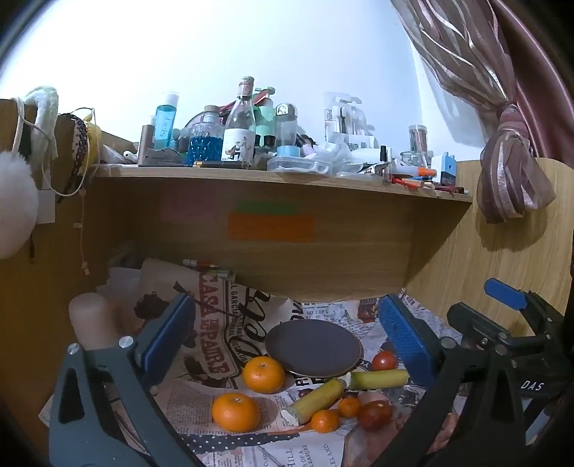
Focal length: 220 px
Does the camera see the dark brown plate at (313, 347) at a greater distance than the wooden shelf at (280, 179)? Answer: yep
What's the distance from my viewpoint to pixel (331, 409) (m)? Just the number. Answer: 0.25
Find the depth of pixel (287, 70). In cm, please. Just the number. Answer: 48
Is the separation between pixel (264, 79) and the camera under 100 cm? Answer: yep
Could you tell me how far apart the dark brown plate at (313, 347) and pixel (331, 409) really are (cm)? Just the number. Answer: 17
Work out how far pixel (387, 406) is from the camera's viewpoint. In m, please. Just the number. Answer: 0.21
